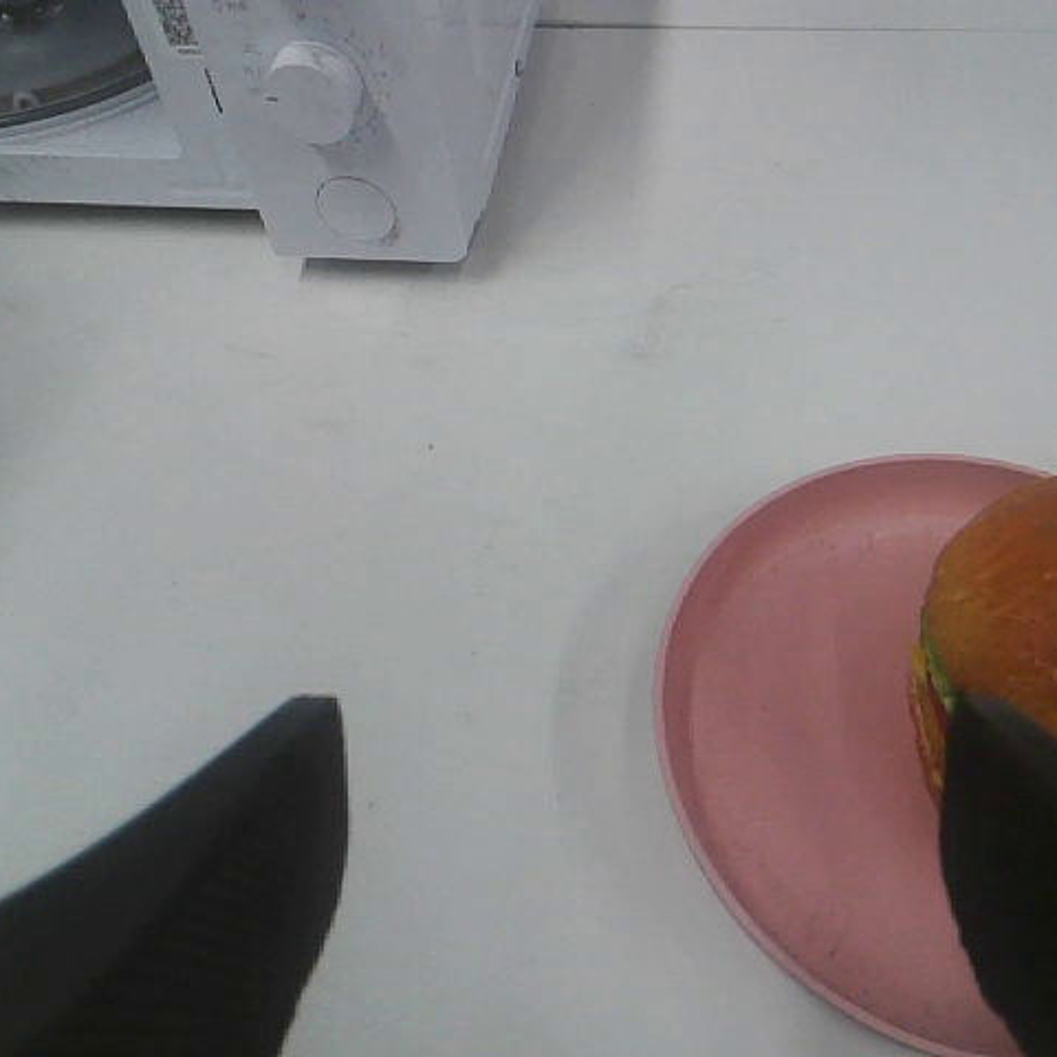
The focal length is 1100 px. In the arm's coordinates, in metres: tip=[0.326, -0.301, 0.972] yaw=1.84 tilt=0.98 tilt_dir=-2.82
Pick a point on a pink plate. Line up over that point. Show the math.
Pink plate: at (791, 729)
Going straight down, the gripper lands: below the picture
Error right in the picture ≈ 0.035 m
Error up in the picture ≈ 0.103 m
Picture right, in the arm's axes = (cos(yaw), sin(yaw)) = (cos(1.84), sin(1.84)) = (-0.266, 0.964)
Picture up, in the arm's axes = (-sin(yaw), cos(yaw)) = (-0.964, -0.266)
Move = error right × picture right + error up × picture up = 0.035 × (-0.266, 0.964) + 0.103 × (-0.964, -0.266) = (-0.109, 0.006) m
Goal = tip + move = (0.326, -0.301) + (-0.109, 0.006) = (0.217, -0.295) m
Length of the move = √((-0.109)² + 0.006²) = 0.109 m
Lined up before moving (within 0.02 m)? 0.109 ≥ 0.02, so no
